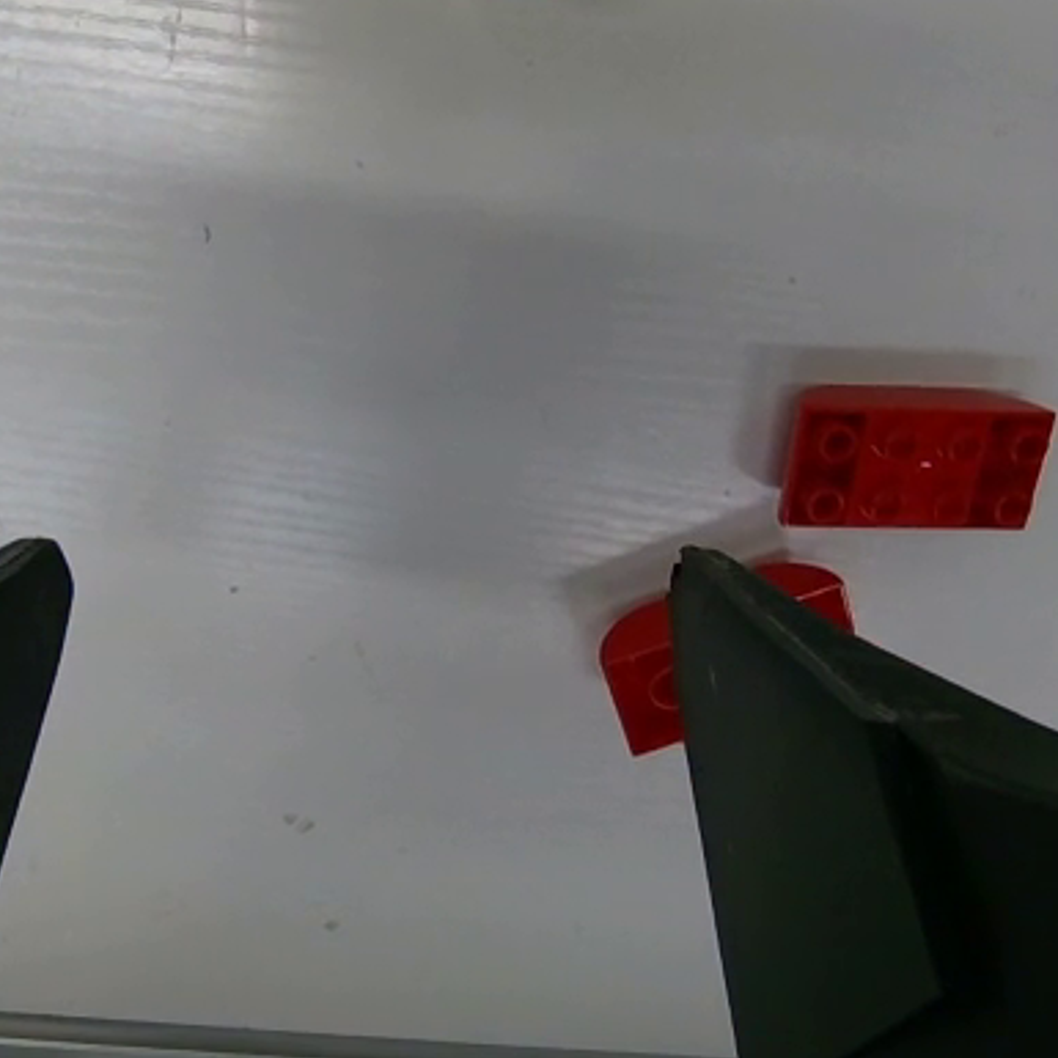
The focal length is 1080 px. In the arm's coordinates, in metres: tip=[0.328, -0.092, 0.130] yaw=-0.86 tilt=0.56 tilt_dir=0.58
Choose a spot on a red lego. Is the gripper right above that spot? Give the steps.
Red lego: at (883, 457)
Spot straight below the gripper: (331, 361)
Offset right in the picture ≈ 0.131 m
Offset up in the picture ≈ -0.021 m
Picture right, in the arm's axes = (cos(yaw), sin(yaw)) = (cos(-0.86), sin(-0.86)) = (0.652, -0.758)
Picture up, in the arm's axes = (-sin(yaw), cos(yaw)) = (0.758, 0.652)
Move = offset right × picture right + offset up × picture up = 0.131 × (0.652, -0.758) + (-0.021) × (0.758, 0.652) = (0.069, -0.113) m
Goal = tip + move = (0.328, -0.092) + (0.069, -0.113) = (0.397, -0.205) m
Length of the move = √(0.069² + (-0.113)²) = 0.132 m
Lined up (within 0.02 m)? 0.132 ≥ 0.02, so no
